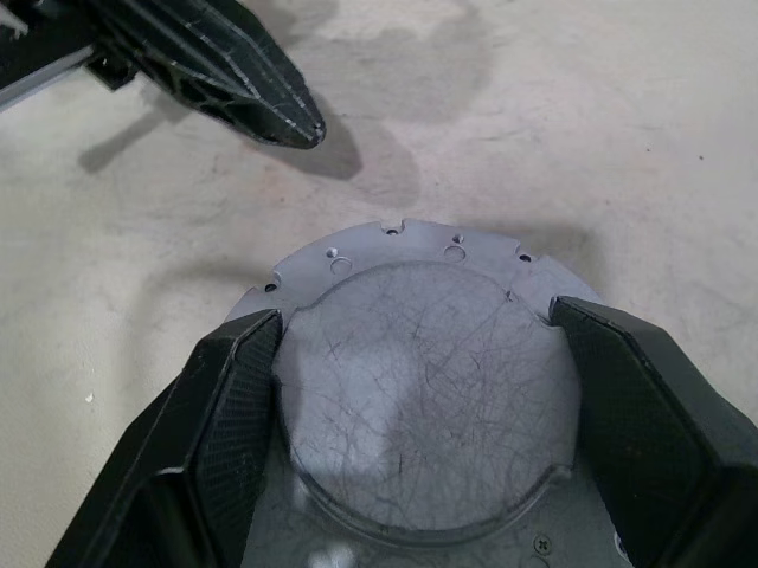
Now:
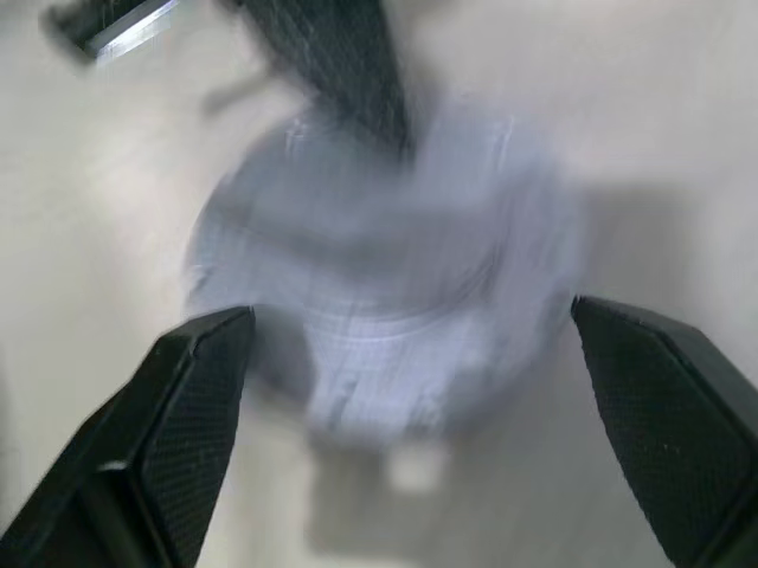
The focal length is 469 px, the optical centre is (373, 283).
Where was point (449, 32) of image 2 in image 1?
[448, 153]
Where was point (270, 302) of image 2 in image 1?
moved
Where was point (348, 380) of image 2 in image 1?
moved
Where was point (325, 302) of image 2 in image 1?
moved
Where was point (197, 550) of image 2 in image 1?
on the gripper
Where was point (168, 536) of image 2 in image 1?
on the gripper
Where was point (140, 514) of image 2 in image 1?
on the gripper
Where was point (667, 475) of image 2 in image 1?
on the gripper
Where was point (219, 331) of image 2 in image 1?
on the gripper
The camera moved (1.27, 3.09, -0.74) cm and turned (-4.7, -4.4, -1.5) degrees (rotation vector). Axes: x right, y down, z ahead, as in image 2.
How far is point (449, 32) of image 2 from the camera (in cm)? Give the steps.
In image 1: (448, 153)
Lens distortion: small
With the camera's turn undone = (448, 153) rotated by (4.7, 4.4, 1.5) degrees = (492, 111)
Parallax in y = 111 - 32 = 79 px
Pixels from centre = 111 - 283 = -172 px
Depth = (focal length · move down - pixels from centre · move ahead) / parallax = (469 · 3.09 - (-172) · (-0.74)) / 79 = (1449.21 - 127.28) / 79 = 1321.93 / 79 = 16.7 cm
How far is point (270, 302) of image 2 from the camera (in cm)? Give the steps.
In image 1: it moved, so can't triangulate
Estimated depth ≈ 11.2 cm
